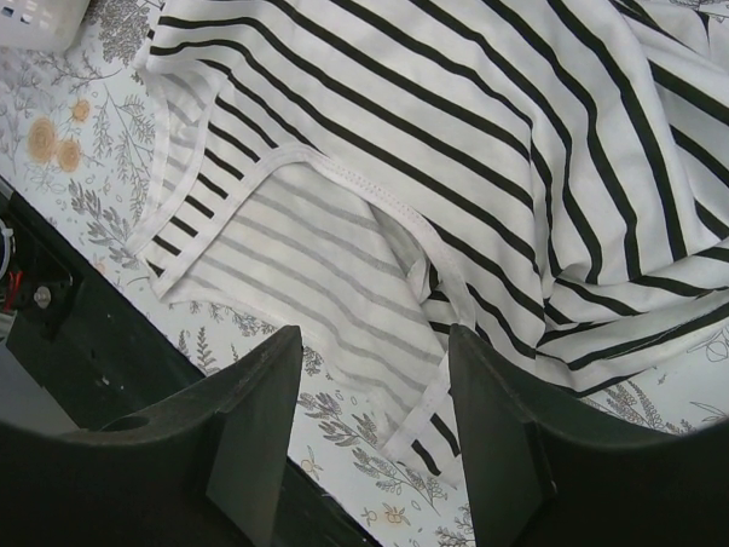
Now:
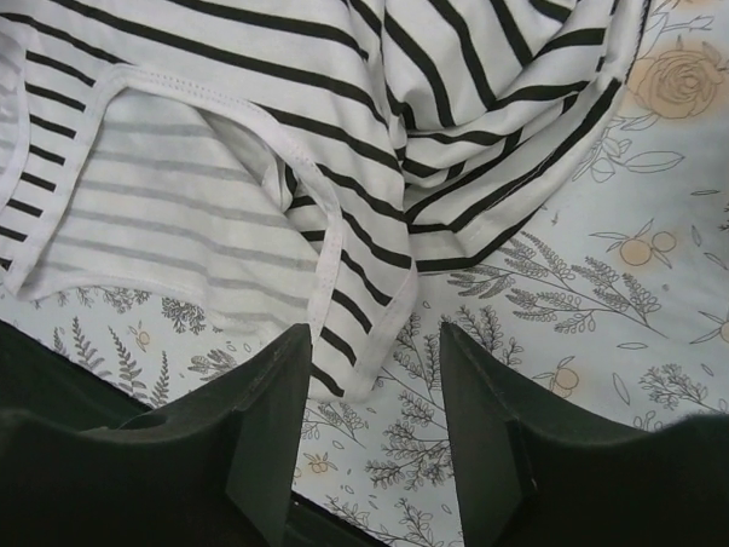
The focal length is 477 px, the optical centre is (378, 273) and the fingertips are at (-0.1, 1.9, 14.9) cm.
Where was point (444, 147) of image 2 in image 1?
[585, 304]
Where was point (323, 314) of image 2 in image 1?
[437, 403]
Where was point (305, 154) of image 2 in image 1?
[458, 272]
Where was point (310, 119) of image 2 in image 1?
[472, 248]
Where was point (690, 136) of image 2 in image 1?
out of view
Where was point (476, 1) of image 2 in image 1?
[650, 201]
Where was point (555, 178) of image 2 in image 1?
[674, 350]
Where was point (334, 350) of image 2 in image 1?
[440, 436]
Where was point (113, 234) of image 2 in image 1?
[254, 268]
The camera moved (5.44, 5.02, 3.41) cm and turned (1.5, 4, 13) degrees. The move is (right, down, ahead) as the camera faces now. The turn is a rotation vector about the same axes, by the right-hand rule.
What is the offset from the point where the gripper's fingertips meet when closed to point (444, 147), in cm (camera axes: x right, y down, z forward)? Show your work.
In image 1: (585, 304)
Lens distortion: small
Without the rotation = (585, 304) rotated by (-1.5, -4, -13) degrees = (550, 273)
Parallax in y = 273 - 147 = 126 px
Pixels from centre = 273 - 273 = 0 px
Depth = (focal length · move down - pixels from centre · move ahead) / parallax = (477 · 5.02 - 0 · 3.41) / 126 = (2394.54 - 0) / 126 = 2394.54 / 126 = 19.0 cm
Right of the camera = (x - centre x) · depth / focal length = (444 - 378) · 19.0 / 477 = 2.6 cm
Down from the camera = (y - centre y) · depth / focal length = (147 - 273) · 19.0 / 477 = -5.0 cm
From the fingertips = (right, down, depth) - fingertips = (2.6, -5.0, 19.0) - (-0.1, 1.9, 14.9) = (2.7, -6.9, 4.1) cm
Between the fingers? no
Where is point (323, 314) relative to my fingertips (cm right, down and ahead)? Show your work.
In image 1: (437, 403)
Lens distortion: small
Without the rotation = (437, 403) rotated by (-1.5, -4, -13) degrees = (433, 402)
Parallax in x = 433 - 323 = 110 px
Pixels from centre = 433 - 378 = 55 px
Depth = (focal length · move right - pixels from centre · move ahead) / parallax = (477 · 5.44 - 55 · 3.41) / 110 = (2594.88 - 187.55) / 110 = 2407.33 / 110 = 21.9 cm
Right of the camera = (x - centre x) · depth / focal length = (323 - 378) · 21.9 / 477 = -2.5 cm
Down from the camera = (y - centre y) · depth / focal length = (314 - 273) · 21.9 / 477 = 1.9 cm
From the fingertips = (right, down, depth) - fingertips = (-2.5, 1.9, 21.9) - (-0.1, 1.9, 14.9) = (-2.4, 0.0, 7.0) cm
Between the fingers? no
